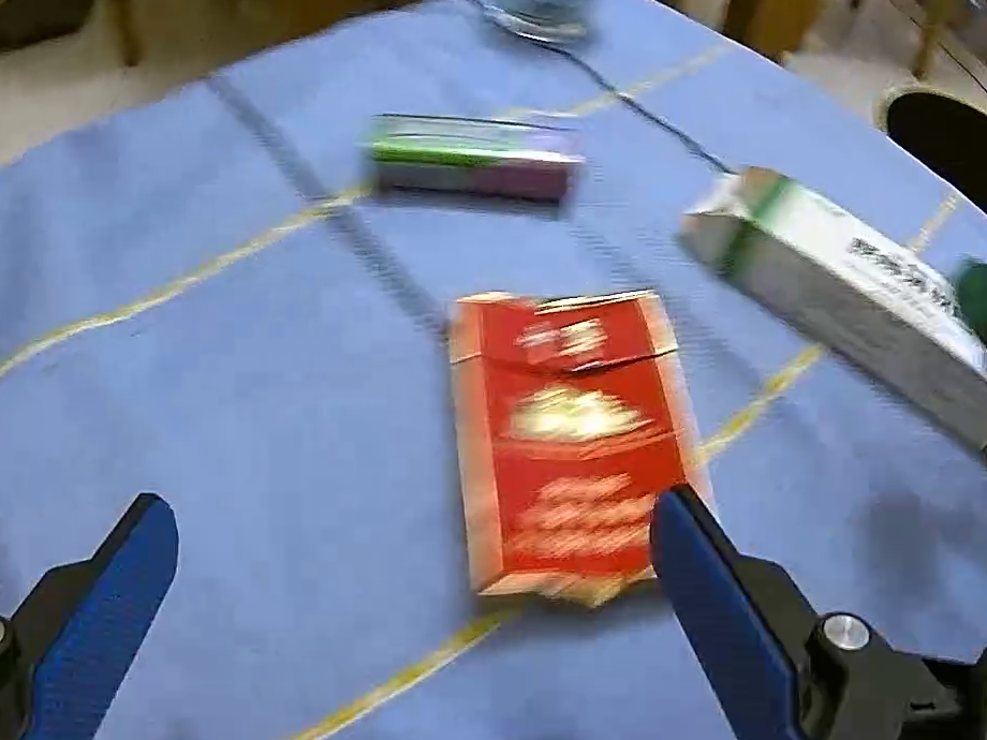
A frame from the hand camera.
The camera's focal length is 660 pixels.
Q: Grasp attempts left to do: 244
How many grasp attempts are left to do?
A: There are 244 grasp attempts left to do.
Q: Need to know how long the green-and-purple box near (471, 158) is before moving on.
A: ~83mm
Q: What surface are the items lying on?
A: A table covered with blue cloth
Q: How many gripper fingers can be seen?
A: Two gripper fingers can be seen.
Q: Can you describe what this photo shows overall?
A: A gripper with two dark, blue-lined fingers reaches over a table covered in blue cloth with yellow lines. A red box lies near the middle, with a small multicoloured box behind it and a long white and green carton to the right. The picture is blurred by motion, and part of the floor shows beyond the table.
